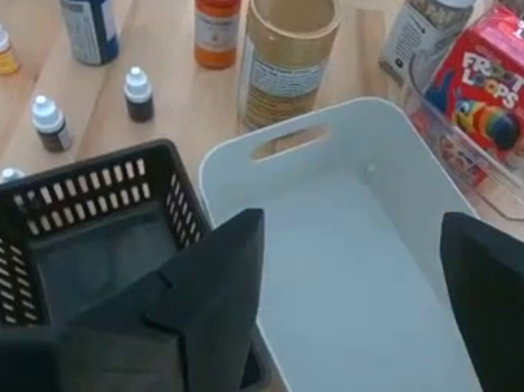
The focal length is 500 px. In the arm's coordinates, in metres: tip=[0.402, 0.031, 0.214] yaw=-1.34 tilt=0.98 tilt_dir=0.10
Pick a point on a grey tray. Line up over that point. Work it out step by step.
Grey tray: at (358, 225)
Spot straight below the gripper: (272, 377)
Gap right in the image ~ 0.062 m
Gap up in the image ~ 0.112 m
Image right, in the arm's axes = (cos(yaw), sin(yaw)) = (cos(-1.34), sin(-1.34)) = (0.229, -0.973)
Image up, in the arm's axes = (-sin(yaw), cos(yaw)) = (0.973, 0.229)
Move = gap right * image right + gap up * image up = 0.062 * (0.229, -0.973) + 0.112 * (0.973, 0.229) = (0.123, -0.035) m
Goal = tip + move = (0.402, 0.031) + (0.123, -0.035) = (0.525, -0.004) m
Length of the move = sqrt(0.123**2 + (-0.035)**2) = 0.128 m
Lined up before moving (within 0.02 m)? 0.128 >= 0.02, so no
